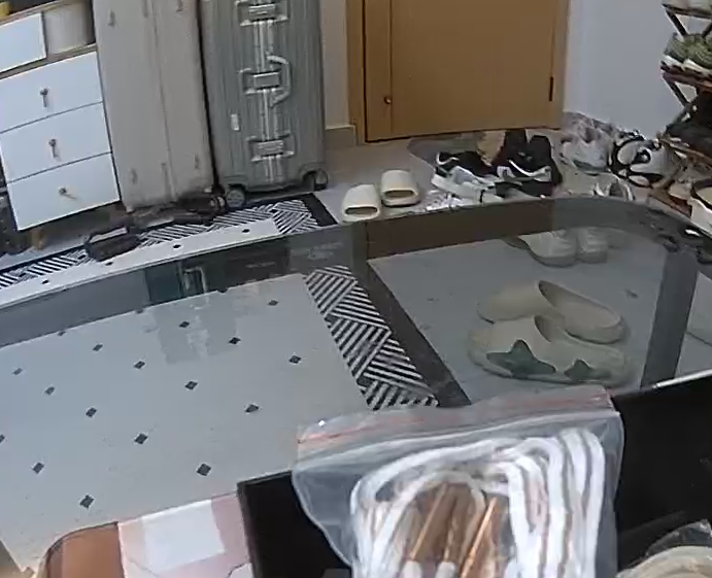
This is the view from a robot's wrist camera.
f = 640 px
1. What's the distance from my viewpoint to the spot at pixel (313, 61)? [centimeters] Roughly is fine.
I'd estimate 181 cm.
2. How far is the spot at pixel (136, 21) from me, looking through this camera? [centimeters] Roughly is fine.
Somewhere near 161 cm.
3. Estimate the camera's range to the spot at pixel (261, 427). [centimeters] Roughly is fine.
That's 31 cm.
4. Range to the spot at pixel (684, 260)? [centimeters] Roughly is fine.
It's roughly 47 cm from the lens.
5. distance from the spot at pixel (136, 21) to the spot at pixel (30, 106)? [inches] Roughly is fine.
I'd say 15 in.
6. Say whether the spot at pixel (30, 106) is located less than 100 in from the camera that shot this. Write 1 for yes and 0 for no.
1
